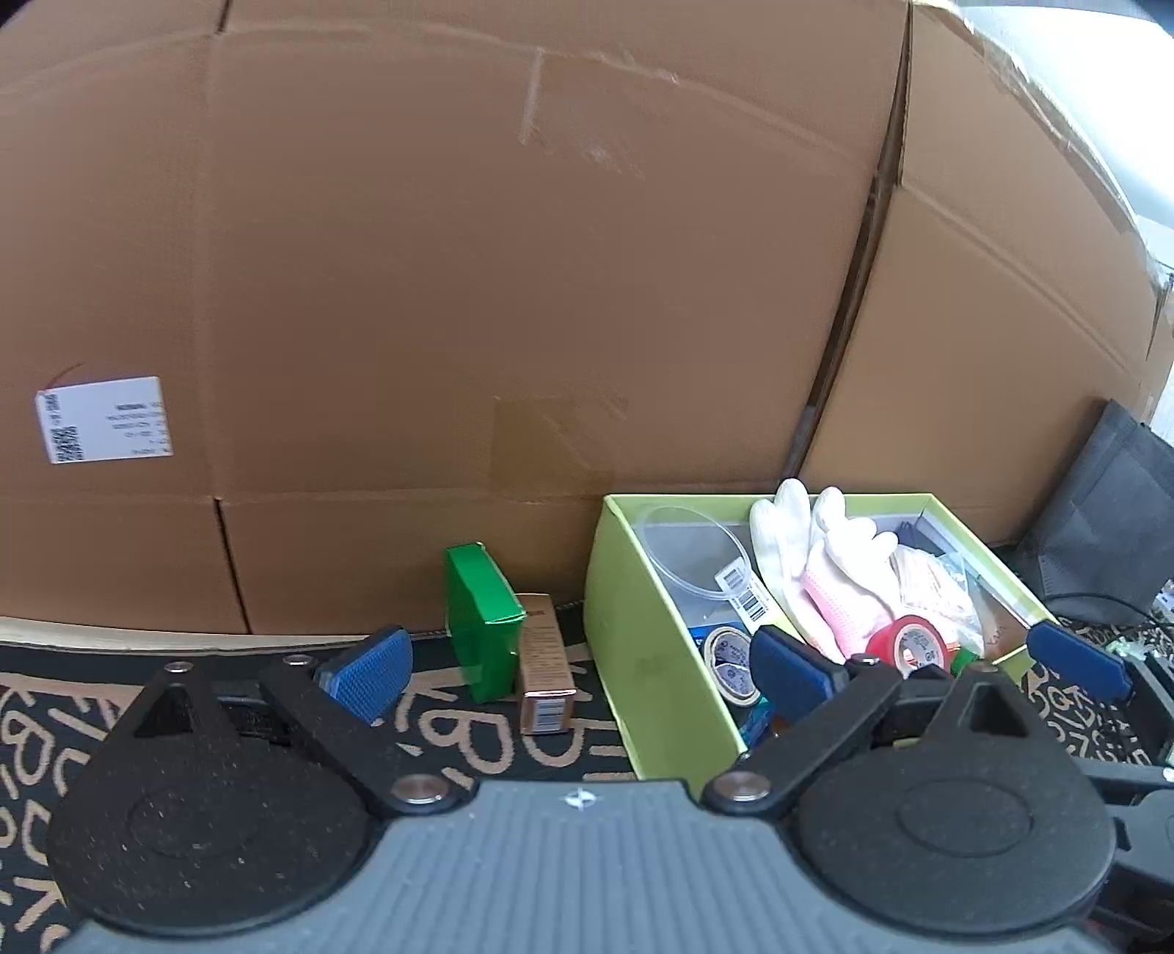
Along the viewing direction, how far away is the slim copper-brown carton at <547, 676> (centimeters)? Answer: 25.9 centimeters
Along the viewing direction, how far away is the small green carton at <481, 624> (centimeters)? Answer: 25.2 centimeters
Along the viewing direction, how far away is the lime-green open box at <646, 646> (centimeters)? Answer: 26.0 centimeters
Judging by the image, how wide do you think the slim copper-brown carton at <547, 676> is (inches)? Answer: 1.0 inches
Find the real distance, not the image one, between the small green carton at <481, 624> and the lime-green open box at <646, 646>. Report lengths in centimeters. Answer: 8.0 centimeters
